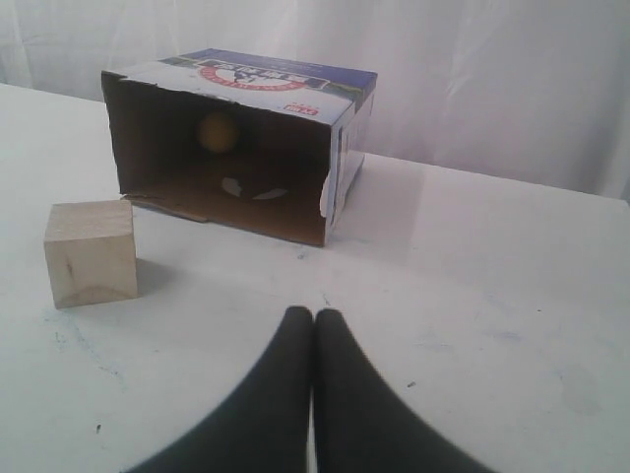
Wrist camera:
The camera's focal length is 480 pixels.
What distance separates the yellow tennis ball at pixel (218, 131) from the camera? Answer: approx. 25.4 in
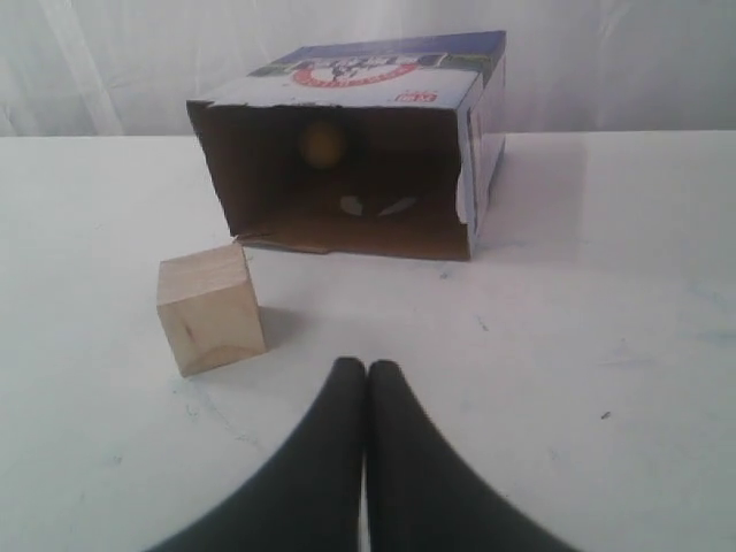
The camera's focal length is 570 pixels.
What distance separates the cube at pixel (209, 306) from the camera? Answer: approx. 15.0 in
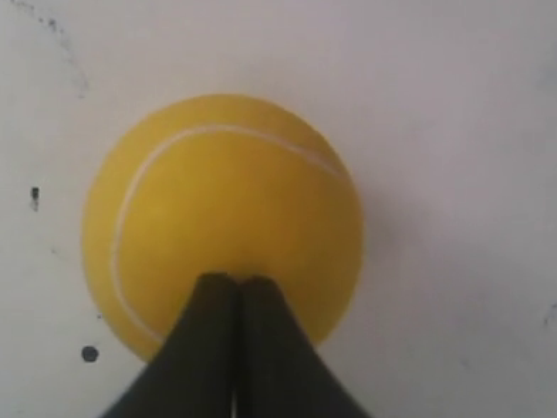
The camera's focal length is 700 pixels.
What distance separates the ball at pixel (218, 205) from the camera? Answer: approx. 5.0 in
